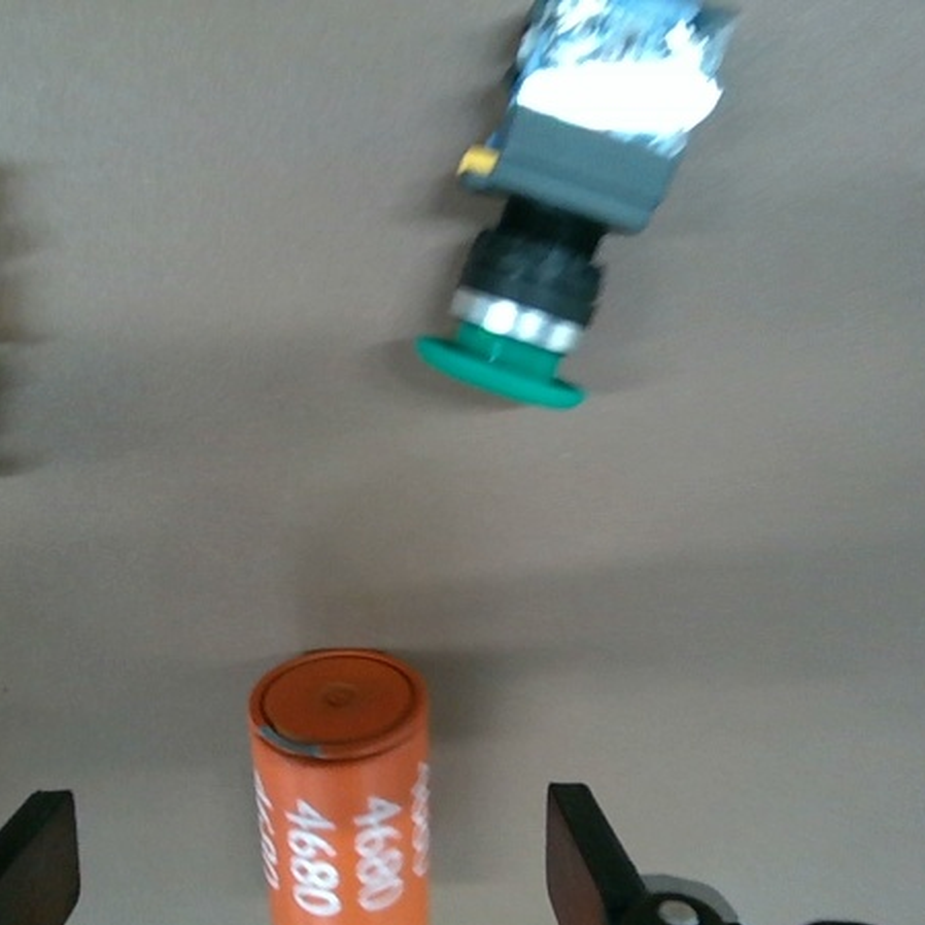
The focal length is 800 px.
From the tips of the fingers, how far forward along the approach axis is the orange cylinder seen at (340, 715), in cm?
3.4
